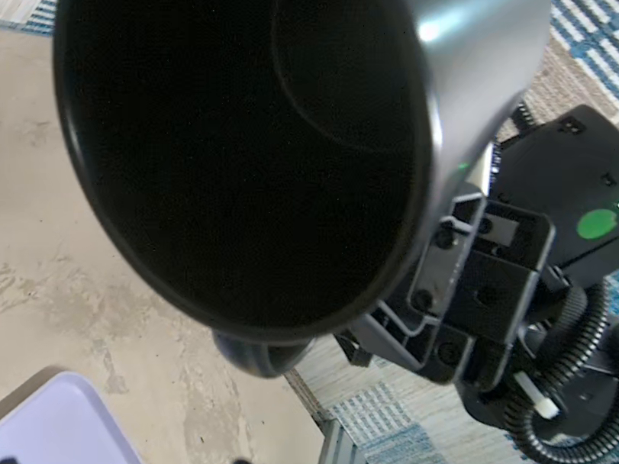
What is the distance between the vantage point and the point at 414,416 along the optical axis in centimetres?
83.3

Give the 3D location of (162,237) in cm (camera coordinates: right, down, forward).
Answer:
(-3.5, 0.1, 12.0)

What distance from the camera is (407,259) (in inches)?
3.44

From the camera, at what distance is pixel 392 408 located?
837mm

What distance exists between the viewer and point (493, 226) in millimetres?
227

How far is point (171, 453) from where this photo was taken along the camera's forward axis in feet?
1.640

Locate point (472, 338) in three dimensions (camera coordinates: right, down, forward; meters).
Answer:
(0.054, 0.035, 0.216)

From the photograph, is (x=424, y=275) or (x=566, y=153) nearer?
(x=424, y=275)

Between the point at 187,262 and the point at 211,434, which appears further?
the point at 211,434

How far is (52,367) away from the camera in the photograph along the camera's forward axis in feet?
1.369

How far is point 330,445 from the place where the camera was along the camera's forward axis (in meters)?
0.790

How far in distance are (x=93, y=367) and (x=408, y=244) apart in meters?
0.450

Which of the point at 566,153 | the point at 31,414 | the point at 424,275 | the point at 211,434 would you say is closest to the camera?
the point at 424,275

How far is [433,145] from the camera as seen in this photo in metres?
0.078

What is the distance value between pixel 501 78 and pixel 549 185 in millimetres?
187

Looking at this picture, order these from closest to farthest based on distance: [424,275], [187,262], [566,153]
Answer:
[187,262] → [424,275] → [566,153]

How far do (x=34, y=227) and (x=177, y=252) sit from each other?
442mm

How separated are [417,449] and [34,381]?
0.605m

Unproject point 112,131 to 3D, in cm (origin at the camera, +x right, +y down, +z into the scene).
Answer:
(-4.8, -2.3, 11.9)

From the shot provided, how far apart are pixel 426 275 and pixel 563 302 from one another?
0.119 meters

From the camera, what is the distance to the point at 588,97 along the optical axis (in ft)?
2.347

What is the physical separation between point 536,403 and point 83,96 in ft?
0.917

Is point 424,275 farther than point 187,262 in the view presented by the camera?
Yes
